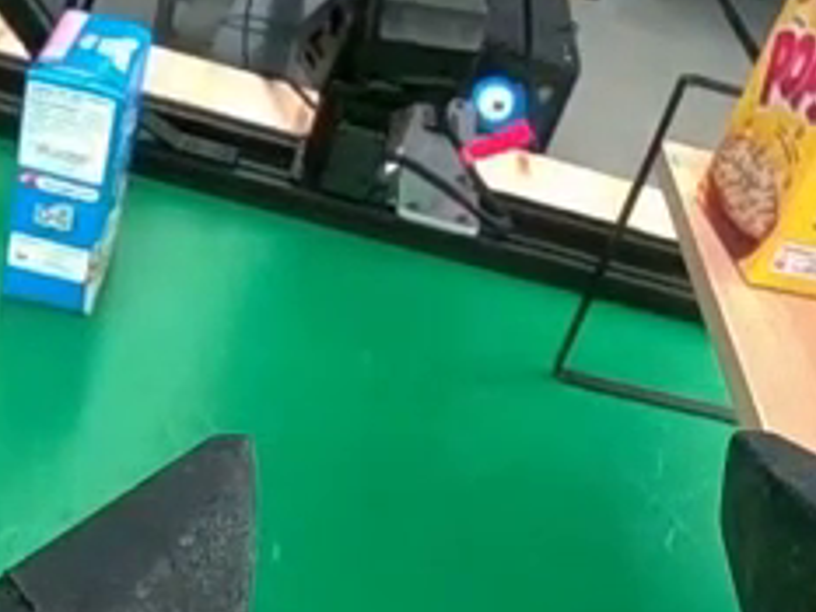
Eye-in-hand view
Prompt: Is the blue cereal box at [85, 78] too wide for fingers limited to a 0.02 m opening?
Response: Yes.

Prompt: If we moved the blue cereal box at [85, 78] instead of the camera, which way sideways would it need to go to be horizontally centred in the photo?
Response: Right.

